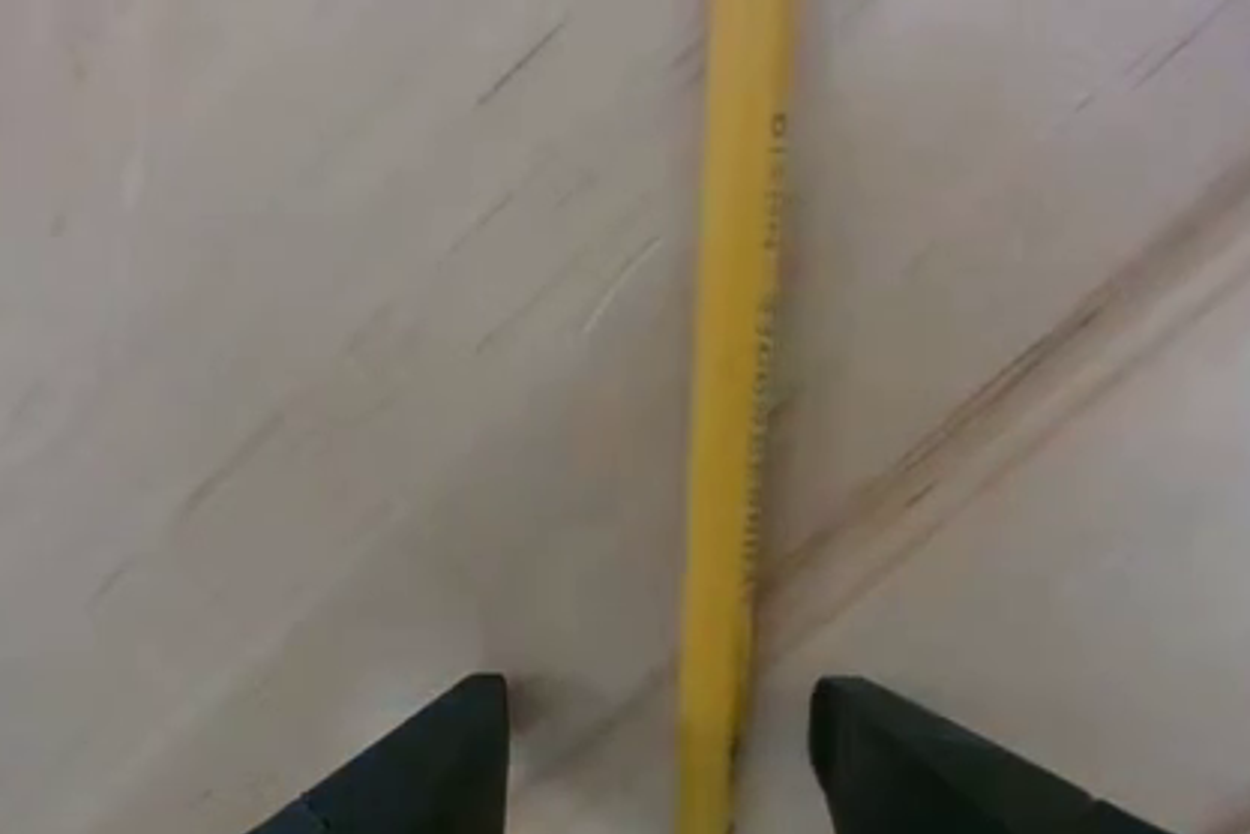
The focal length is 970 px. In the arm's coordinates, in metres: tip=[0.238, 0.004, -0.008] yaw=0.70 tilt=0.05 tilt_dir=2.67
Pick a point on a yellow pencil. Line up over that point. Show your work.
Yellow pencil: pixel (723, 568)
Where the gripper would land: (670, 716)
Offset right in the picture: about 0.005 m
Offset up in the picture: about 0.020 m
Picture right, in the arm's axes = (cos(yaw), sin(yaw)) = (cos(0.70), sin(0.70)) = (0.765, 0.644)
Picture up, in the arm's axes = (-sin(yaw), cos(yaw)) = (-0.644, 0.765)
Move = offset right * picture right + offset up * picture up = 0.005 * (0.765, 0.644) + 0.020 * (-0.644, 0.765) = (-0.009, 0.019) m
New position = tip + move = (0.238, 0.004) + (-0.009, 0.019) = (0.229, 0.023) m
Distance to move = sqrt((-0.009)^2 + 0.019^2) = 0.021 m
Lined up to begin with (within 0.02 m)? 0.021 >= 0.02, so no
